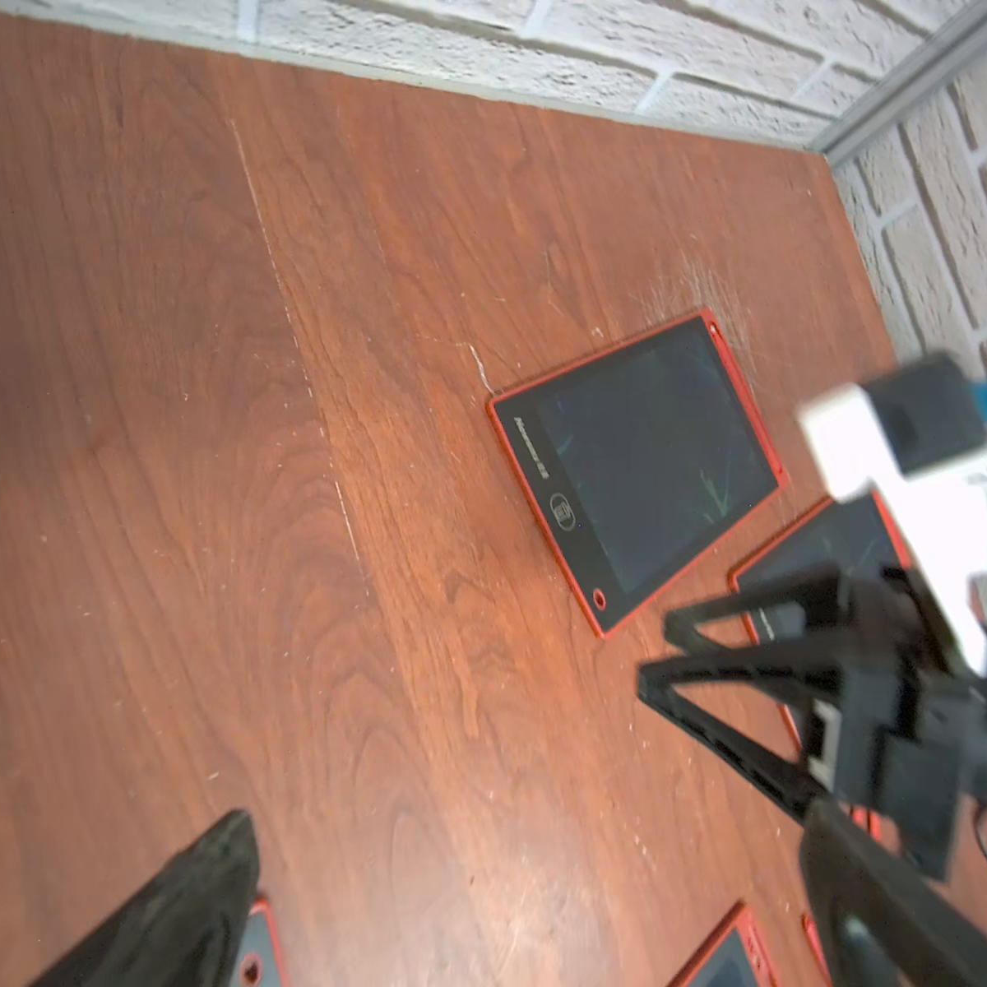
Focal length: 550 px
How far ahead, along the approach direction, is the tablet at (637, 447) from the gripper fingers, in cm?
Answer: Around 27.2 cm forward.
Sideways move to line up with the tablet at (637, 447), please. Measure in cm.
Answer: Looks like 6.5 cm to the right.
